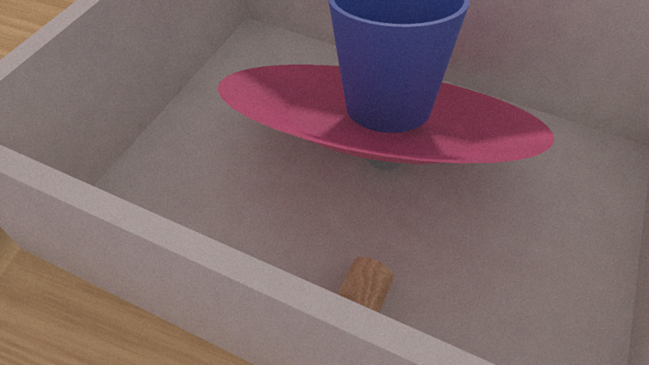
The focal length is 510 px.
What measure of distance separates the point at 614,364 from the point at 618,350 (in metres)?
0.01

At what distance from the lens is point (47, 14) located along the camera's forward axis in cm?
50.1

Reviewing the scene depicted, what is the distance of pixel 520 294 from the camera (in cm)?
33.6

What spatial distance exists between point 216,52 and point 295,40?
0.07 meters

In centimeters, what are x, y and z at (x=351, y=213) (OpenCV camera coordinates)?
(2.0, 2.2, 37.0)

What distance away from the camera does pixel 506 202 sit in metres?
0.38

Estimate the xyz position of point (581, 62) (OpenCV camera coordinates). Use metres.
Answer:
(0.194, -0.090, 0.387)

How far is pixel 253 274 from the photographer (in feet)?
0.70

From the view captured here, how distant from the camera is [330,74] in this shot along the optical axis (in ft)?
1.39

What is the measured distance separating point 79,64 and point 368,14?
18.7 centimetres

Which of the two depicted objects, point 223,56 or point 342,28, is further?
point 223,56

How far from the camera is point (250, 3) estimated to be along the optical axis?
486mm

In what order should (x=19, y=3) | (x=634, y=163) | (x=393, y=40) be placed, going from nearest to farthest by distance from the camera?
(x=393, y=40) → (x=634, y=163) → (x=19, y=3)

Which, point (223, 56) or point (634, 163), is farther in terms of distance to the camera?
point (223, 56)

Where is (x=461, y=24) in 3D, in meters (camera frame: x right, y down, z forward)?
(0.077, -0.089, 0.289)

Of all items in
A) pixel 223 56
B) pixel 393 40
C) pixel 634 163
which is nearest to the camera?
pixel 393 40

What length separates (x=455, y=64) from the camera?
437mm

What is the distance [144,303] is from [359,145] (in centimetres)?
16.3

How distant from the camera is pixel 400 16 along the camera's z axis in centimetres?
33.9

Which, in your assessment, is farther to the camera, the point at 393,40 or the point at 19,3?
the point at 19,3

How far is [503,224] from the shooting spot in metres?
0.37

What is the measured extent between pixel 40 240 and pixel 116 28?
0.14m

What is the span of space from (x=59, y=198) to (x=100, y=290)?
12.3 centimetres
